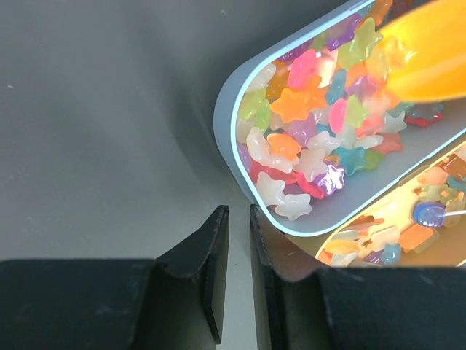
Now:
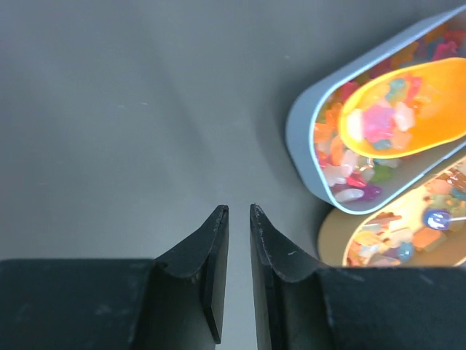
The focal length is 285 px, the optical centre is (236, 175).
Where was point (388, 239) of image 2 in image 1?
[369, 242]
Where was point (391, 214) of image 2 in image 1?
[370, 217]
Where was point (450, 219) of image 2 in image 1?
[444, 213]
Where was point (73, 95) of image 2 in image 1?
out of view
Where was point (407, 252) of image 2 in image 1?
[392, 255]
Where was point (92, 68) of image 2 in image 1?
out of view
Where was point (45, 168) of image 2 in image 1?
out of view
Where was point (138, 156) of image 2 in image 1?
[14, 162]
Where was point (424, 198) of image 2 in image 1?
[414, 190]
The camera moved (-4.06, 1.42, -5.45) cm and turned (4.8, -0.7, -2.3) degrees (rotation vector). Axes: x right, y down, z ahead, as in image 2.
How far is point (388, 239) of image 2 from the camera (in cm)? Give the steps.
Match in image 1: (369, 242)
Lens distortion: small
Corrected for the turn = (369, 242) rotated by (-4.8, 0.7, 2.3) degrees = (373, 274)
Parallax in y = 274 - 239 = 35 px
Pixels from centre = 274 - 175 = 99 px
Depth = (focal length × move down - pixels from centre × move ahead) / parallax = (285 × 1.42 - 99 × (-5.45)) / 35 = (404.7 - (-539.55)) / 35 = 944.25 / 35 = 27.0 cm
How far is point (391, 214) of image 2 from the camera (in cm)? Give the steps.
Match in image 1: (370, 217)
Lens distortion: small
Corrected for the turn = (370, 217) rotated by (-4.8, 0.7, 2.3) degrees = (374, 248)
Parallax in y = 248 - 214 = 34 px
Pixels from centre = 248 - 175 = 73 px
Depth = (focal length × move down - pixels from centre × move ahead) / parallax = (285 × 1.42 - 73 × (-5.45)) / 34 = (404.7 - (-397.85)) / 34 = 802.55 / 34 = 23.6 cm
